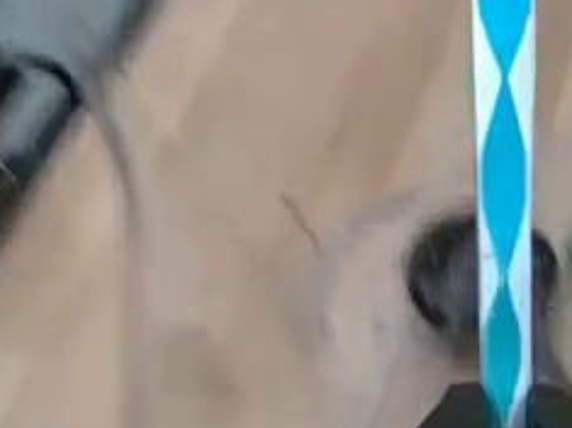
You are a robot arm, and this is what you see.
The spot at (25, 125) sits 32.6 centimetres from the camera.
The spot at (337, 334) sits 22.5 centimetres from the camera.
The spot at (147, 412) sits 23.4 centimetres from the camera.
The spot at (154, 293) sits 26.1 centimetres from the camera.
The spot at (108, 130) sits 32.2 centimetres from the camera.
